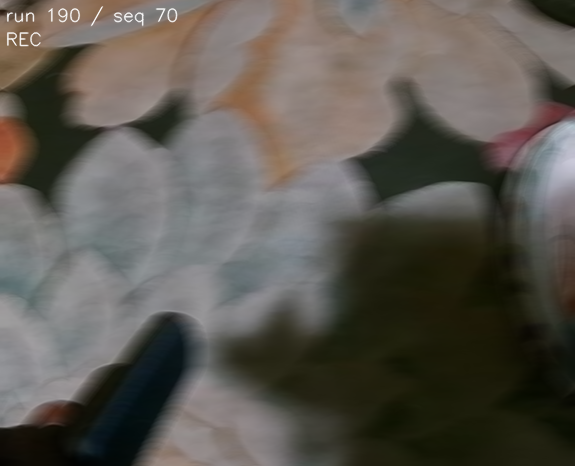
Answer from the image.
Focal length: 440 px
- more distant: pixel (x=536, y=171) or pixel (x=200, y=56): pixel (x=200, y=56)
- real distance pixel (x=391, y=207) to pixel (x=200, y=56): 16.3 centimetres
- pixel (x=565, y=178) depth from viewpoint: 21.1 centimetres
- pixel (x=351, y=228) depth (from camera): 24.2 centimetres
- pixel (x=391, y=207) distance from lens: 24.5 centimetres
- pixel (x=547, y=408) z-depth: 20.5 centimetres
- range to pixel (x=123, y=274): 23.6 centimetres
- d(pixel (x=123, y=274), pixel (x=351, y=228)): 13.0 centimetres
